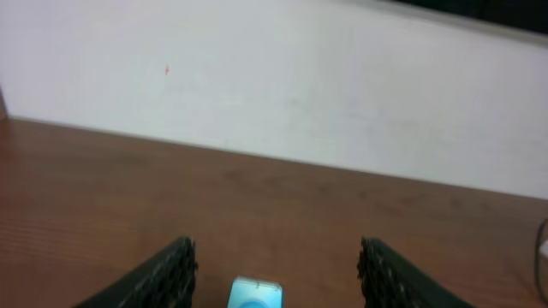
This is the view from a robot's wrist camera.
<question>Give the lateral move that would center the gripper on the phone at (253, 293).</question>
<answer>left by 2.8 centimeters</answer>
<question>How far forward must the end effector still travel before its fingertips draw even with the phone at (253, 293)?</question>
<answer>16.5 centimeters</answer>
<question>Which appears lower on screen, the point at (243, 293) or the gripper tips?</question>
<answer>the point at (243, 293)</answer>
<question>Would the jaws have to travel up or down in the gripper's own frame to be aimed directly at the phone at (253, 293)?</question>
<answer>down</answer>
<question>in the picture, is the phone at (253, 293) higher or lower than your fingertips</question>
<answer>lower</answer>
